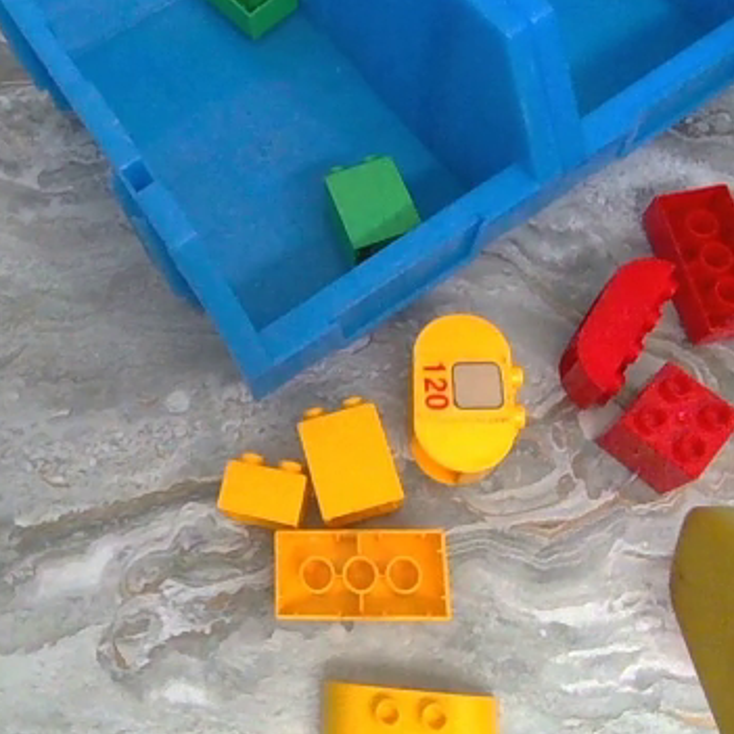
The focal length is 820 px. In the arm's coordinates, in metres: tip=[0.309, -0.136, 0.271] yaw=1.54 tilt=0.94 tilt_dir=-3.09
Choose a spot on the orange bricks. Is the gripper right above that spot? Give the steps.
Orange bricks: at (362, 574)
Where the gripper would land: (328, 646)
Error right in the picture ≈ 0.014 m
Error up in the picture ≈ 0.024 m
Picture right, in the arm's axes = (cos(yaw), sin(yaw)) = (cos(1.54), sin(1.54)) = (0.031, 1.000)
Picture up, in the arm's axes = (-sin(yaw), cos(yaw)) = (-1.000, 0.031)
Move = error right × picture right + error up × picture up = 0.014 × (0.031, 1.000) + 0.024 × (-1.000, 0.031) = (-0.024, 0.015) m
Target = tip + move = (0.309, -0.136) + (-0.024, 0.015) = (0.285, -0.121) m
Distance to move = √((-0.024)² + 0.015²) = 0.028 m
Lined up (within 0.02 m)? 0.028 ≥ 0.02, so no
